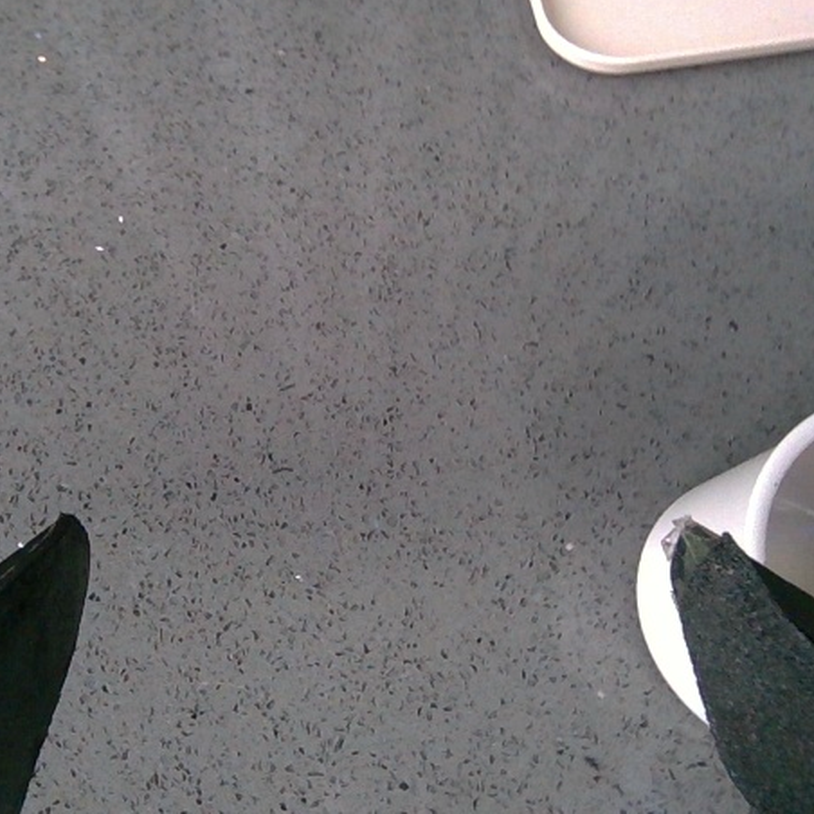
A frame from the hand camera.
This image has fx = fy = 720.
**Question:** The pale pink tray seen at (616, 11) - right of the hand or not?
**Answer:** yes

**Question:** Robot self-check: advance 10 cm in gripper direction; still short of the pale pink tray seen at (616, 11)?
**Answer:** yes

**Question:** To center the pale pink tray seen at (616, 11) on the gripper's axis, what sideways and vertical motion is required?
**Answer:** 13.1 cm right / 5.8 cm up

